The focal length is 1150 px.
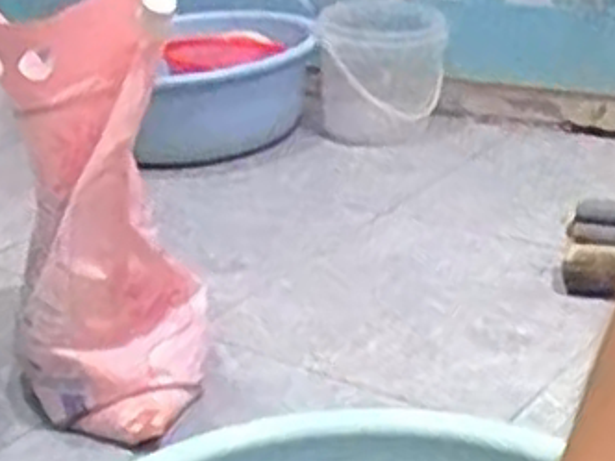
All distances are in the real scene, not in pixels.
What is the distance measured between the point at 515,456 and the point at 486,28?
2.933 ft

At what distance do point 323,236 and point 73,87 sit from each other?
43.3 centimetres

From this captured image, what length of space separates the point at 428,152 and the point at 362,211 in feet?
0.68

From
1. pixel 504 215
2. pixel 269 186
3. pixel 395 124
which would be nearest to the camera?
pixel 504 215

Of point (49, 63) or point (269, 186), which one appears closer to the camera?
point (49, 63)

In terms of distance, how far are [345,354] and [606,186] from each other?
0.53m

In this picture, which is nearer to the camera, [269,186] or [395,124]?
[269,186]

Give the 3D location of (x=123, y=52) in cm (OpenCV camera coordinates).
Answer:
(-13.3, -12.9, 82.7)

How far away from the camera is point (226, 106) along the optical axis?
4.467 ft

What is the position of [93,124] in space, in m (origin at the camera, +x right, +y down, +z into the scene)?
(-0.156, -0.077, 0.833)

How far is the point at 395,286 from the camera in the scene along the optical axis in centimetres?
104.3

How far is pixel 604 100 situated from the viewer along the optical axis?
54.38 inches

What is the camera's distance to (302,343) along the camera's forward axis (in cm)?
95.4

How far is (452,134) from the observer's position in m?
1.44

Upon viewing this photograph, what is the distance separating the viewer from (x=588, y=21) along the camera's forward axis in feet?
4.39

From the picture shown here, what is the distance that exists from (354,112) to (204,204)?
0.29 m

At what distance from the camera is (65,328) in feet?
2.65

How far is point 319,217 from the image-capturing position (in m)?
1.25

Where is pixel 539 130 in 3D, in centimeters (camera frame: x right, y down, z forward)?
(28.1, -12.1, 139.6)

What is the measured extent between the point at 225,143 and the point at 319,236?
0.754 ft

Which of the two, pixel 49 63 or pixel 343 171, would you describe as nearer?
pixel 49 63

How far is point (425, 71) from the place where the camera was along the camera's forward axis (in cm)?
141.5

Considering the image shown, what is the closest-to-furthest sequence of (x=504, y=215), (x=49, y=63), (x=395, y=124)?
(x=49, y=63)
(x=504, y=215)
(x=395, y=124)
